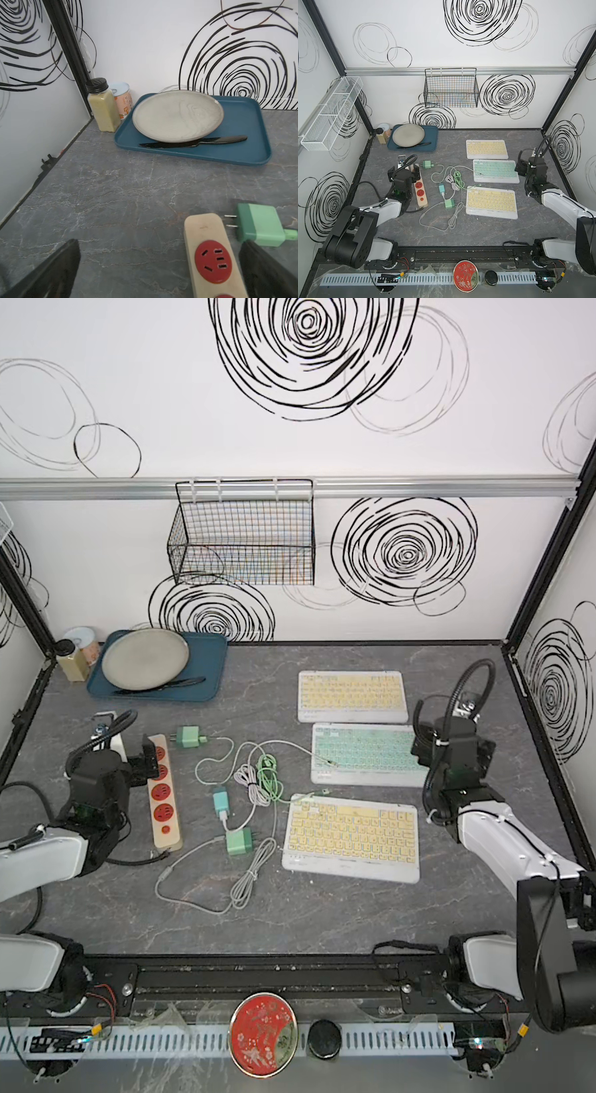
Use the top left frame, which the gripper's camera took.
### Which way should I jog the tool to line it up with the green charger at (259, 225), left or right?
Right.

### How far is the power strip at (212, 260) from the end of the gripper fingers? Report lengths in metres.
Approx. 0.106 metres.

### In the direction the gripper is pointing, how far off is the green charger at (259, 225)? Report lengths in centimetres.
Approx. 7.5 centimetres.

